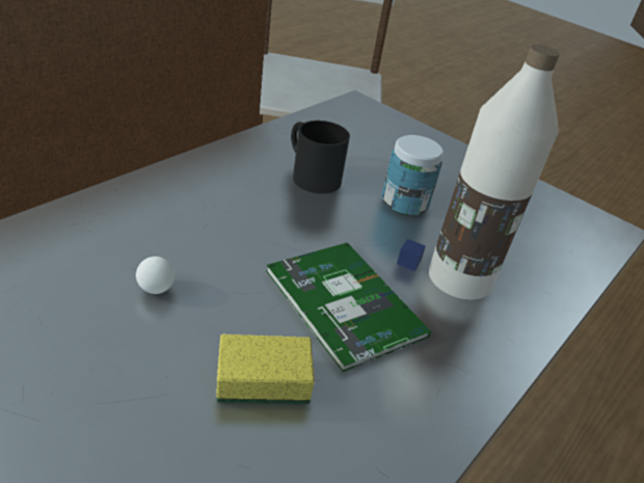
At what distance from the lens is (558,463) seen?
4.752 ft

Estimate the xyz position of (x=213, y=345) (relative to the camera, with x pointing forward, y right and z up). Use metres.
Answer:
(0.651, -0.118, -0.113)

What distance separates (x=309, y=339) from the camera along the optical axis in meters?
0.63

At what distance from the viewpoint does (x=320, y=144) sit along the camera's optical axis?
867 mm

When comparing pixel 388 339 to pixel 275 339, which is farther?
pixel 388 339

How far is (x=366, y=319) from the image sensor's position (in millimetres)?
700

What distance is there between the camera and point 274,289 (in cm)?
73.5

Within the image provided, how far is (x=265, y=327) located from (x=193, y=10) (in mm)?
765

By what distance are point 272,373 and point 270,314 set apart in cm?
12.4

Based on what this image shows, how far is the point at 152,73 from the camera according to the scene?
1.18 meters

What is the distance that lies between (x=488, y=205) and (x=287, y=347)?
280mm

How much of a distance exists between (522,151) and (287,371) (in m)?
0.34

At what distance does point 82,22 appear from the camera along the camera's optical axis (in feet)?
3.36

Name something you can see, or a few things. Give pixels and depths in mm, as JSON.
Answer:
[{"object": "sponge", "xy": [265, 370], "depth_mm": 587}, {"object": "ball", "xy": [155, 274], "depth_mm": 675}, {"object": "mug", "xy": [319, 158], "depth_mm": 881}, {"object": "block", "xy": [410, 255], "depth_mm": 788}]

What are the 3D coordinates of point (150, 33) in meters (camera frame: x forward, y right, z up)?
(1.135, -0.320, 0.386)

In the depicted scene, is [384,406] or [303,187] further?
[303,187]

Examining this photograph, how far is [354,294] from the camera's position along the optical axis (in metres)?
0.73

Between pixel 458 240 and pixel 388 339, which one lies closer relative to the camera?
pixel 388 339
